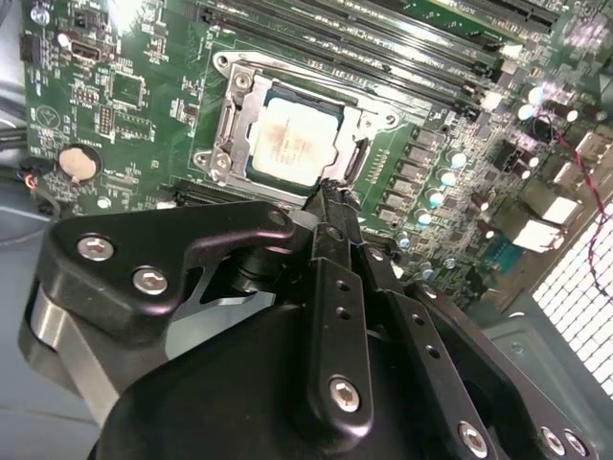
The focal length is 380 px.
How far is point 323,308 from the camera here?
0.08m

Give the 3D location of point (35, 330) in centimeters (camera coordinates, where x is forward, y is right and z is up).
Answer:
(7.3, -5.2, -2.0)

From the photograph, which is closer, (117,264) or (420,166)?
(117,264)

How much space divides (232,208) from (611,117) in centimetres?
21.7

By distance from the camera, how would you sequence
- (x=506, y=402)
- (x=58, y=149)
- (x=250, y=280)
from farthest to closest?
(x=58, y=149)
(x=250, y=280)
(x=506, y=402)

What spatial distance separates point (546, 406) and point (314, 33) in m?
0.17

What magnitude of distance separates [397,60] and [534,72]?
0.241 ft

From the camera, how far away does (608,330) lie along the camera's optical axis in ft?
0.59

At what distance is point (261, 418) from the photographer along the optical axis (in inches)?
2.37

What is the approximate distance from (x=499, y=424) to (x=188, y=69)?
0.645 ft

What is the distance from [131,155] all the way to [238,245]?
0.507 feet

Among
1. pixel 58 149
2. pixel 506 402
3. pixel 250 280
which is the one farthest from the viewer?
pixel 58 149

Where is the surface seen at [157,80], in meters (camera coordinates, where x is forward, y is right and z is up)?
(0.197, -0.077, 0.077)

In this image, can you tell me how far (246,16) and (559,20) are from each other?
154 mm

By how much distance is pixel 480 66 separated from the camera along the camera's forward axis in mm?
191

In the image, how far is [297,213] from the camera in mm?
132

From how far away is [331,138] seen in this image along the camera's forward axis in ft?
0.68

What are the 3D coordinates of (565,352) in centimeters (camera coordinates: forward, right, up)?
(19.8, 13.8, -6.5)

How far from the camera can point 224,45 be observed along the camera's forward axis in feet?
0.62

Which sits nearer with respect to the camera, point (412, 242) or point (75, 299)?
point (75, 299)

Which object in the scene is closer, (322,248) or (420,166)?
(322,248)

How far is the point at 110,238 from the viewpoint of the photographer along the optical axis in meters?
0.07

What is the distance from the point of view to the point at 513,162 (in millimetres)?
212
